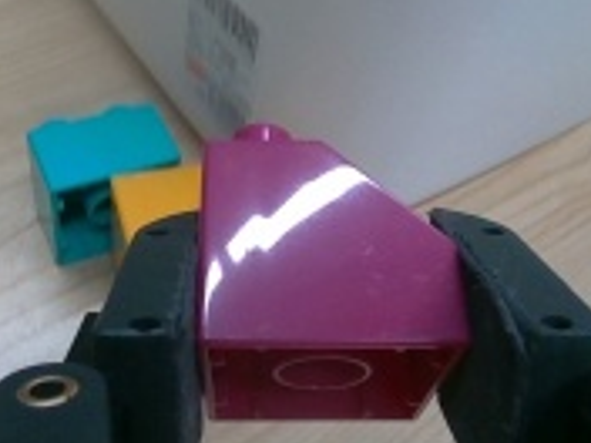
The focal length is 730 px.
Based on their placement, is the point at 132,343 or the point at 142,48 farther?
the point at 142,48

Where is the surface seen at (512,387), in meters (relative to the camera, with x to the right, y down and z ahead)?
(0.022, 0.017, 0.077)

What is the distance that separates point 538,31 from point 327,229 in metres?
0.09

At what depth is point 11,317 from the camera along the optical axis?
17.1 centimetres

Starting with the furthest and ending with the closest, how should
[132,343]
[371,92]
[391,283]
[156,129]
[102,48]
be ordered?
[102,48] > [156,129] > [371,92] > [391,283] > [132,343]

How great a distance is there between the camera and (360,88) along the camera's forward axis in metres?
0.15

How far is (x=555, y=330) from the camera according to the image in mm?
75

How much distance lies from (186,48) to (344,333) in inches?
4.49

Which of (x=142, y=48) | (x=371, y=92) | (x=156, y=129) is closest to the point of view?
(x=371, y=92)

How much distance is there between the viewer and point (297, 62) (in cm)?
15.1

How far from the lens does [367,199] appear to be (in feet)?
0.33

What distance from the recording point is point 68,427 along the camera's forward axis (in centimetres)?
6.2

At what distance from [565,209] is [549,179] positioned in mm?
12

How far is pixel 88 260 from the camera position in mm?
184

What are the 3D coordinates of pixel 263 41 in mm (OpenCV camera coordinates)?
(-7, -38, 154)

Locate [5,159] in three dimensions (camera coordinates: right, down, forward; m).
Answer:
(-0.080, -0.017, 0.196)

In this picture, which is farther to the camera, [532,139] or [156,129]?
[532,139]

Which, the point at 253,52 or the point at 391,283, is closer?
the point at 391,283

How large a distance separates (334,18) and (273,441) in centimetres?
9.4

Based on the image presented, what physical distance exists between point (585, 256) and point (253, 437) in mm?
117

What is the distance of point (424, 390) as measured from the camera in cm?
9.8

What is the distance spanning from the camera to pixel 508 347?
78mm

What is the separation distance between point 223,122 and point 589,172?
13.0 cm
